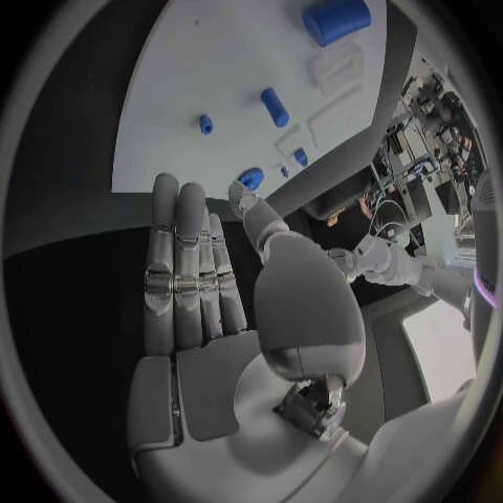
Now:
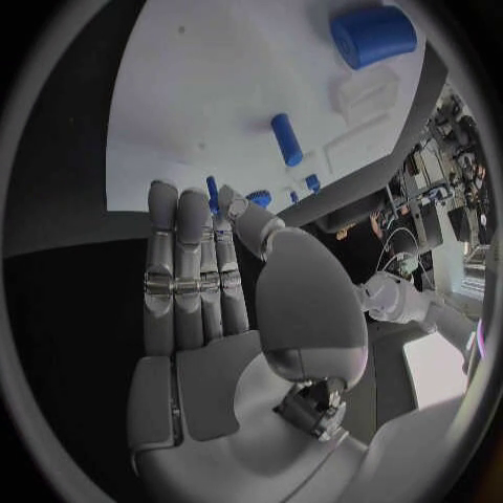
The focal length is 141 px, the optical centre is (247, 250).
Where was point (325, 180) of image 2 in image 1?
[312, 156]
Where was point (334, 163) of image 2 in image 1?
[319, 137]
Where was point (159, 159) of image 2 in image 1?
[166, 134]
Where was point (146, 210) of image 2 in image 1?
[148, 193]
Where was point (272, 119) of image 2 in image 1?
[262, 93]
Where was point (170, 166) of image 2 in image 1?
[175, 141]
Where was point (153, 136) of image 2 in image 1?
[163, 110]
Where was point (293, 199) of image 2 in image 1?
[284, 174]
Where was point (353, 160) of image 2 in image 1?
[336, 133]
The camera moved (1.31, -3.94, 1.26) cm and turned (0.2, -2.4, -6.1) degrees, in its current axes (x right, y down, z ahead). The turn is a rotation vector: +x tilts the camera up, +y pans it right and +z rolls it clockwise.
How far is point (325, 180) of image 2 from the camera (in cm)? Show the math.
In image 1: (312, 156)
Lens distortion: too large to triangulate
Depth by eye ≈ 28.1 cm
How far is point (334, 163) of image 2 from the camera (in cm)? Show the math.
In image 1: (319, 137)
Lens distortion: too large to triangulate
Depth by eye ≈ 21.7 cm
